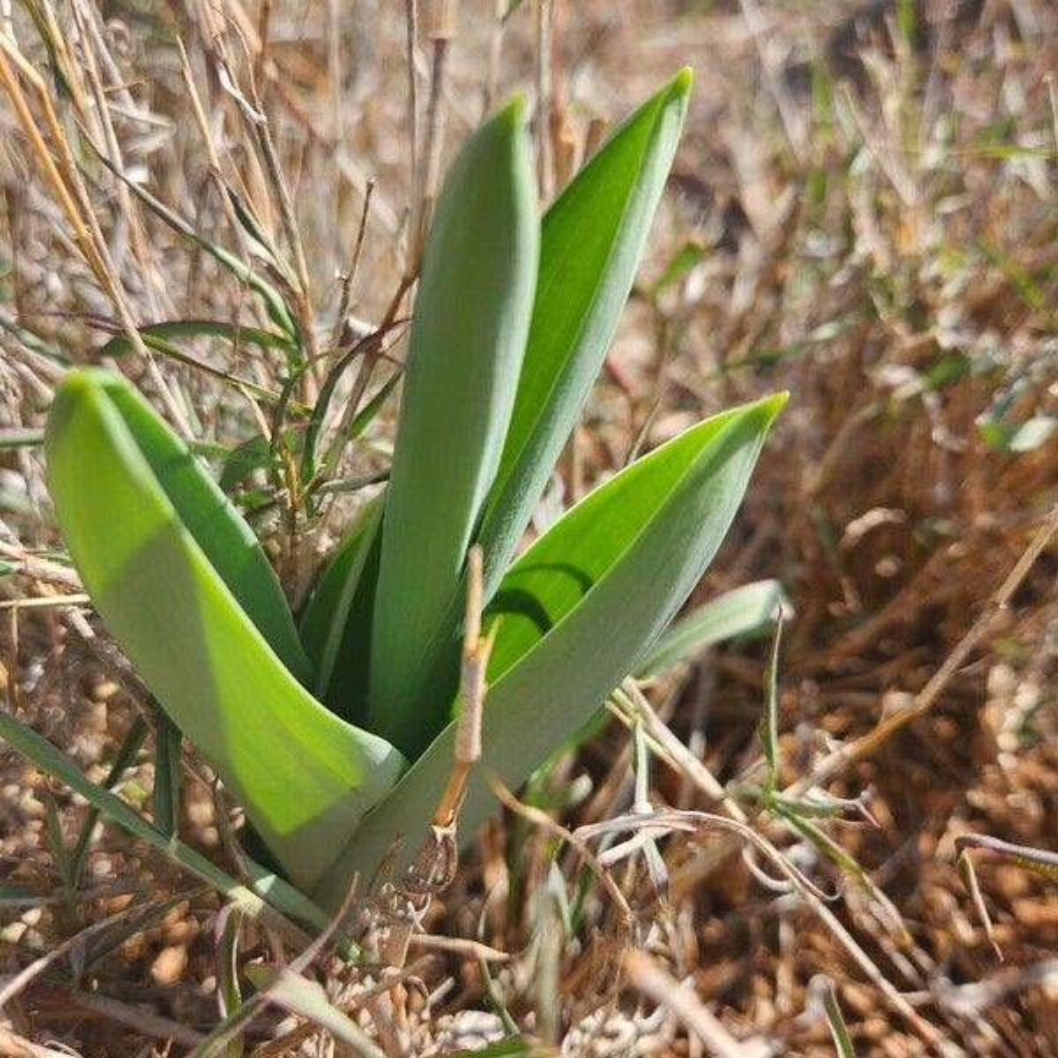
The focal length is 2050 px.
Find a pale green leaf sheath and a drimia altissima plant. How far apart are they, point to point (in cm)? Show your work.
Pale green leaf sheath: at (452, 422), depth ≈ 40.3 cm
Drimia altissima plant: at (406, 551), depth ≈ 43.2 cm
Offset in the image plane ≈ 2.8 cm
Depth offset = 43.2 - 40.3 = 2.9 cm
Straight-line distance = √(offset in the image plane² + depth offset²) = √(2.8² + 2.9²) = 4.0 cm
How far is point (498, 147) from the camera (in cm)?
35.8
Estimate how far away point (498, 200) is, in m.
0.363
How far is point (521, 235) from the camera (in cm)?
36.9
